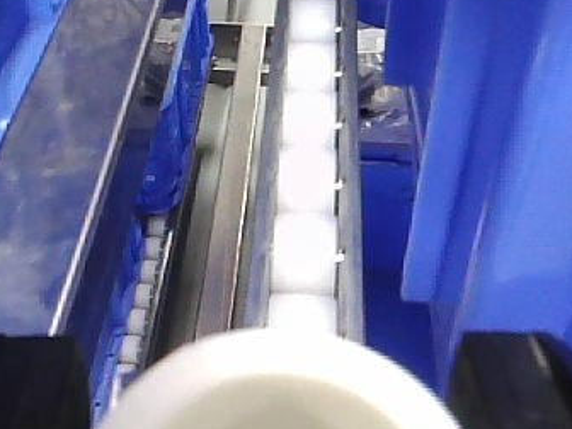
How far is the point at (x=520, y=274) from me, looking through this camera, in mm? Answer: 207 millimetres
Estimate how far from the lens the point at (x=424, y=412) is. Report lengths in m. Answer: 0.092 metres
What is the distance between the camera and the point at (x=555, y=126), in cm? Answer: 17.4 centimetres
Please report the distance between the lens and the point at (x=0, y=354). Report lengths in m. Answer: 0.102 metres
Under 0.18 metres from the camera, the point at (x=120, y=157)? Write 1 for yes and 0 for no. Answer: 0
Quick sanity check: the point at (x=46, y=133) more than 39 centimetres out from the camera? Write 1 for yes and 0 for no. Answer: 0
